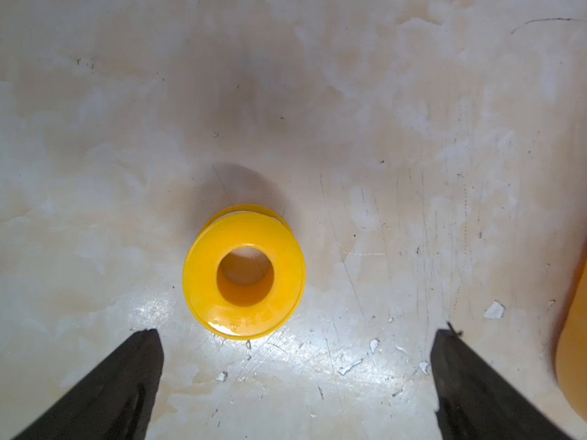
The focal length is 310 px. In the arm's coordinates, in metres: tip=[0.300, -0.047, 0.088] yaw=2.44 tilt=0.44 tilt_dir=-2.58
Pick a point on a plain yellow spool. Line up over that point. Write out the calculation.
Plain yellow spool: at (240, 311)
Where the gripper would land: (273, 284)
Error right in the picture: about -0.016 m
Error up in the picture: about -0.011 m
Picture right, in the arm's axes = (cos(yaw), sin(yaw)) = (cos(2.44), sin(2.44)) = (-0.764, 0.645)
Picture up, in the arm's axes = (-sin(yaw), cos(yaw)) = (-0.645, -0.764)
Move = error right * picture right + error up * picture up = -0.016 * (-0.764, 0.645) + (-0.011) * (-0.645, -0.764) = (0.019, -0.002) m
Goal = tip + move = (0.300, -0.047) + (0.019, -0.002) = (0.319, -0.049) m
Length of the move = sqrt(0.019^2 + (-0.002)^2) = 0.019 m
Already lined up (within 0.02 m)? 0.019 < 0.02, so yes
